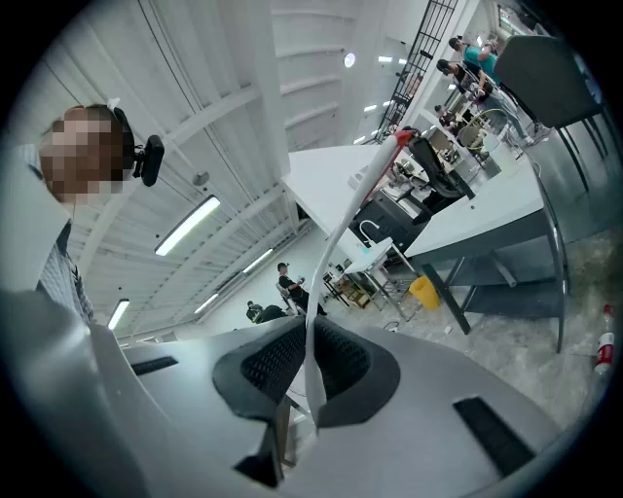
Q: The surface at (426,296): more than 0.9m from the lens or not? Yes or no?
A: Yes
